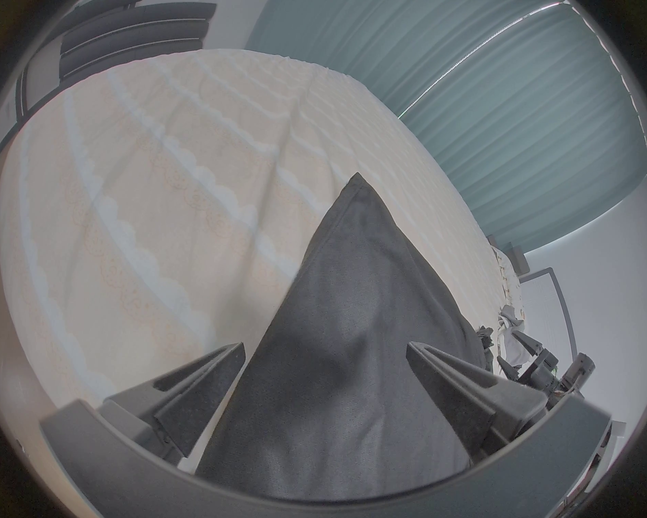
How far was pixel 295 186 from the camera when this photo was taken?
16.8cm

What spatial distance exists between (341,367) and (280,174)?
6.99 inches

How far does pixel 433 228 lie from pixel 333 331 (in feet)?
1.109

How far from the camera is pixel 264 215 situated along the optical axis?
0.451 ft

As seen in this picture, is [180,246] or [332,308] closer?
[180,246]

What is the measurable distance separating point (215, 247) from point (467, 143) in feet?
5.421

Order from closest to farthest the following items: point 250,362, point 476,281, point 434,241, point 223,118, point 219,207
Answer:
point 250,362, point 219,207, point 223,118, point 434,241, point 476,281

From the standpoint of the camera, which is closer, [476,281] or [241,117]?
[241,117]

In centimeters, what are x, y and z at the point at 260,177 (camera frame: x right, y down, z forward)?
(-5.6, -7.3, 14.6)

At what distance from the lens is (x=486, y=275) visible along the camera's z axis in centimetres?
57.3

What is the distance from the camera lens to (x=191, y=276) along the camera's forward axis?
0.313 feet

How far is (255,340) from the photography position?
103 millimetres

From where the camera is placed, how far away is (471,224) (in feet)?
2.625

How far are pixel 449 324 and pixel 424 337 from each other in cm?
8.1

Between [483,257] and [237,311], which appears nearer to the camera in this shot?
[237,311]

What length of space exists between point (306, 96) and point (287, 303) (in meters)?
0.390

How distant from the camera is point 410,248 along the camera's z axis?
23.4cm

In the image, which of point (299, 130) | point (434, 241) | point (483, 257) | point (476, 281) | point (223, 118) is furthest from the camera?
point (483, 257)

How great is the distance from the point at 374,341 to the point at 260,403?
103 millimetres

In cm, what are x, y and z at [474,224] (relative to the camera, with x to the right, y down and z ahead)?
(89.8, -20.7, 85.1)

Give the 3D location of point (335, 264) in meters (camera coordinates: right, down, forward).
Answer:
(0.011, 0.005, 0.154)

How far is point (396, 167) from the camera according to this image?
0.365 m

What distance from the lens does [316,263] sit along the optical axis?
0.471 ft
